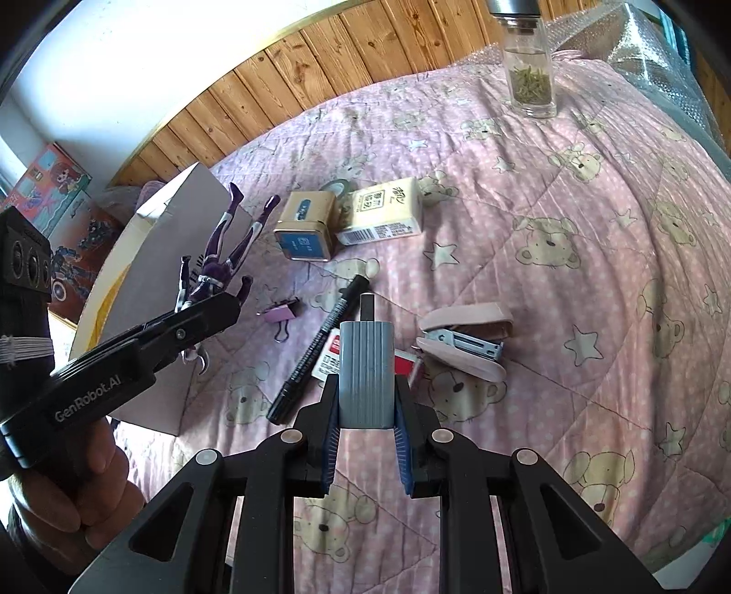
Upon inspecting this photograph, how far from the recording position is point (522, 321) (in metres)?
0.163

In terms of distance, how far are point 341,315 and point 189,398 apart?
0.653 ft

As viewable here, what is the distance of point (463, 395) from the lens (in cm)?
15.9

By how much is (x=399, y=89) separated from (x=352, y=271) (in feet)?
1.452

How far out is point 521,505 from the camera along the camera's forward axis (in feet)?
0.164

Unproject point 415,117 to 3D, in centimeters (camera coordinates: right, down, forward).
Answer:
(7.4, -28.6, 34.2)

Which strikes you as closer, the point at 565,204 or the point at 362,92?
the point at 565,204

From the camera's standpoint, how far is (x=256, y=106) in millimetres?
519

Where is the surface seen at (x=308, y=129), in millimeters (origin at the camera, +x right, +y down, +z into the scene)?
(-115, -362, 471)

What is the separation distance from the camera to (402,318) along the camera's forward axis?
201 mm

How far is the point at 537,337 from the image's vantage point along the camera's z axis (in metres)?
0.154

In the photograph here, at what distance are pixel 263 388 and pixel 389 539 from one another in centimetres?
15.4

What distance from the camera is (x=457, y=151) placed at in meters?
0.267

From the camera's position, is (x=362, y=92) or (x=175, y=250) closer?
(x=175, y=250)

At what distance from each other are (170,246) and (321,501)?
0.910 feet

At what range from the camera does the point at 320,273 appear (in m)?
0.256

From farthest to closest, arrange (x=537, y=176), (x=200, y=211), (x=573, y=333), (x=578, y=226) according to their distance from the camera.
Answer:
(x=200, y=211) → (x=537, y=176) → (x=578, y=226) → (x=573, y=333)

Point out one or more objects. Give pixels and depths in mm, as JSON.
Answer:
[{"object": "yellow tissue pack", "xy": [384, 212], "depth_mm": 225}, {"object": "grey ribbed charger plug", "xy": [366, 370], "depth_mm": 104}, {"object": "gold tin", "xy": [303, 228], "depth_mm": 226}, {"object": "red-white staple box", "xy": [331, 361], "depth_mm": 188}, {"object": "pink stapler", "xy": [466, 342], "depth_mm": 156}, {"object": "pink binder clip", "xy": [280, 313], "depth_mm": 240}]
